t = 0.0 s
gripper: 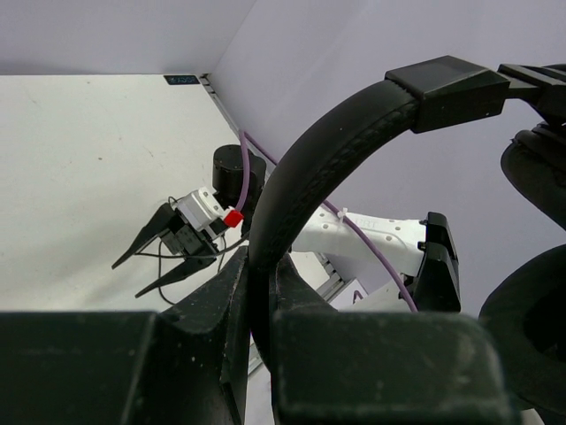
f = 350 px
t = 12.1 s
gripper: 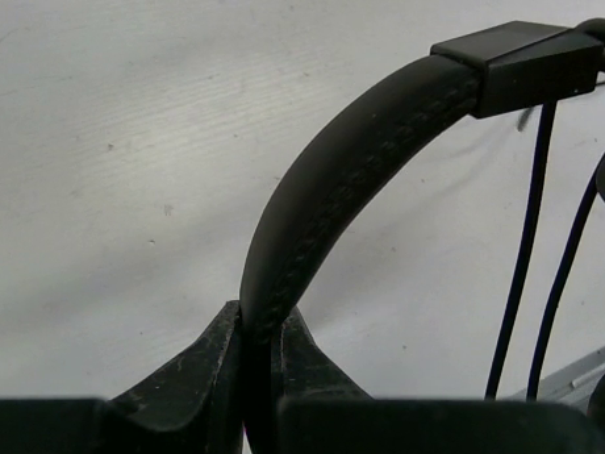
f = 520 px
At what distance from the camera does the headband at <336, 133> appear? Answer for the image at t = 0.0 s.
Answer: Roughly 98 mm.
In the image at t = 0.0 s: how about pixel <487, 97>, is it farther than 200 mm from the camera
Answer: no
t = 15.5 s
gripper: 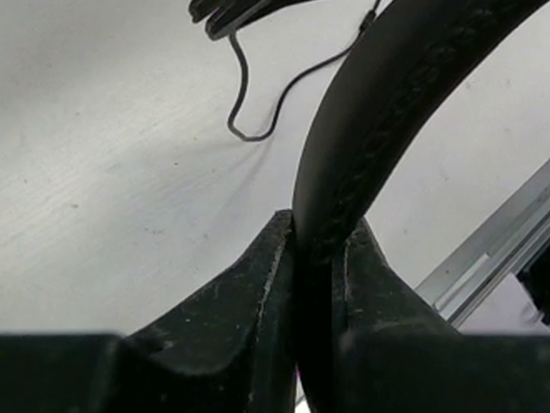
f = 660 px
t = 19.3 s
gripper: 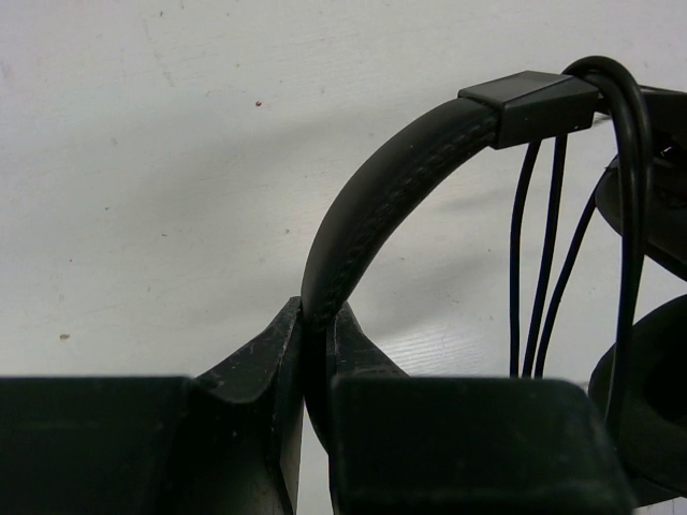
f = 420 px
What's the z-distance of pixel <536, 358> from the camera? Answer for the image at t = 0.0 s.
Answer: 147 mm from the camera.
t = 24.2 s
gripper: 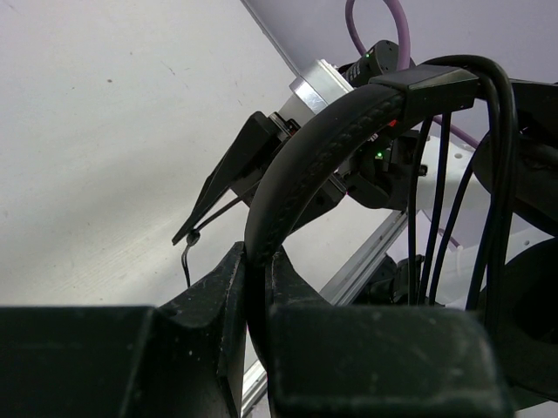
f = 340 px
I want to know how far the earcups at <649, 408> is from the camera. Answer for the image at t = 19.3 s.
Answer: The earcups at <649, 408> sits about 153 mm away.
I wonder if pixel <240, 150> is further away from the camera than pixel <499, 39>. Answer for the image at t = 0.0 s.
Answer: no
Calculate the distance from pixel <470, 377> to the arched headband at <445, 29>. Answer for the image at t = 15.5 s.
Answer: It's about 76 mm.
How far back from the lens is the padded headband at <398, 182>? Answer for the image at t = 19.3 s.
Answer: The camera is 101 mm from the padded headband at <398, 182>.
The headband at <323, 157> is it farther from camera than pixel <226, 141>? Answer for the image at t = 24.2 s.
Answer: no
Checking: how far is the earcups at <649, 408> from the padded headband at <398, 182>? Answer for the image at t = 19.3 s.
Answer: Looks like 134 mm.
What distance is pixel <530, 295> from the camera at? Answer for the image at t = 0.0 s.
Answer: Looks like 153 mm.
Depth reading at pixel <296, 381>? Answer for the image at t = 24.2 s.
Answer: Around 29 mm.
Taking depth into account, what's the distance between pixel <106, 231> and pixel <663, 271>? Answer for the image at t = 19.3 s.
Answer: 467 mm or so.
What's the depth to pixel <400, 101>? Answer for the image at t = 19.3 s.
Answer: About 348 mm.
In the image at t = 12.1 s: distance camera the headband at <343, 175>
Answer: 103 mm from the camera.
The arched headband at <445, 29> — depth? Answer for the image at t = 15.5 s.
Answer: 97 mm from the camera.
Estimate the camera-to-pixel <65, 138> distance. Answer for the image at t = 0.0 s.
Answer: The depth is 679 mm.
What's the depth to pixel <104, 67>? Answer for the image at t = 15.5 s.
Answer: Around 477 mm.
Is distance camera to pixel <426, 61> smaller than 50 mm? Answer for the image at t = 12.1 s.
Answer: no
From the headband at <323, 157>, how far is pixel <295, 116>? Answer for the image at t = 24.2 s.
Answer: Roughly 150 mm in a straight line.
